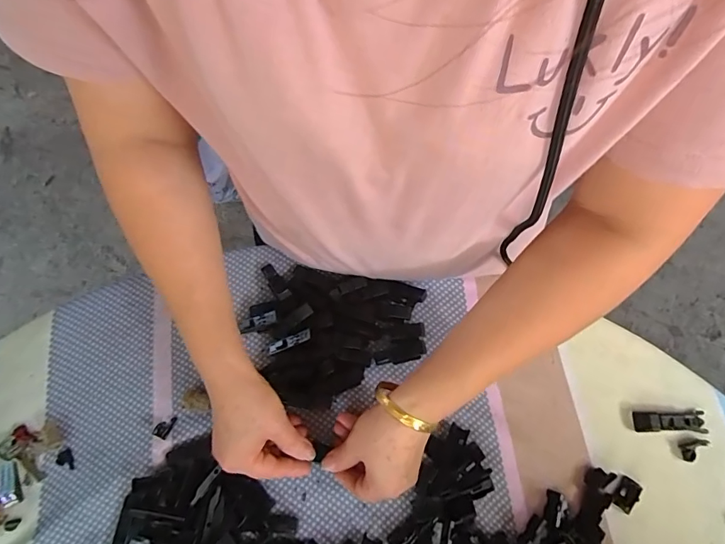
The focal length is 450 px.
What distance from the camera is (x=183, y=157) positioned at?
1.134ft

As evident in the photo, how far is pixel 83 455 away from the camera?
0.43 metres

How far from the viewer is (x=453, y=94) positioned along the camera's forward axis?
19.2 centimetres

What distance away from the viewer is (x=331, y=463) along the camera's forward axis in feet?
1.28

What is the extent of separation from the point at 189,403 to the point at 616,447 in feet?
1.33

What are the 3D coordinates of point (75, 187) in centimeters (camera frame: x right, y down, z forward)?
(-93.8, -27.6, 146.3)

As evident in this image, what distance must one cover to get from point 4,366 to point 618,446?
2.011 feet

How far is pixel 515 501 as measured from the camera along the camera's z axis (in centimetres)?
40.7

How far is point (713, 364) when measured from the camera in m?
1.27

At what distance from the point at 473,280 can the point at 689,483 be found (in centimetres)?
26.6

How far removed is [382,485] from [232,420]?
129 mm

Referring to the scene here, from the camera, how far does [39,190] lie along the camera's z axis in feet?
4.83

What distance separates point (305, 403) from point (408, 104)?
11.90 inches

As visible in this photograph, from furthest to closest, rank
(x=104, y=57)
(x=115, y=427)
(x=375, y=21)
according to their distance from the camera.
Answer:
(x=115, y=427)
(x=104, y=57)
(x=375, y=21)

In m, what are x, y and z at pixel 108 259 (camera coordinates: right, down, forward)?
(-0.777, -0.039, 1.372)

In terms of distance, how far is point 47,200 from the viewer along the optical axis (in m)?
1.47

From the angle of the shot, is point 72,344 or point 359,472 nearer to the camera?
point 359,472

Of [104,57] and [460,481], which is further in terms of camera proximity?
[460,481]

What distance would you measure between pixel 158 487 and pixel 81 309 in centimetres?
20.7

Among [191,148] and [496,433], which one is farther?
[496,433]

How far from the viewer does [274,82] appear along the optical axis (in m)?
0.20

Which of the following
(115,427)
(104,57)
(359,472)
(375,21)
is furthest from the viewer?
(115,427)

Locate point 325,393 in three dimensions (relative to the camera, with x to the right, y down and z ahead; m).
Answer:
(-0.036, 0.117, 0.433)
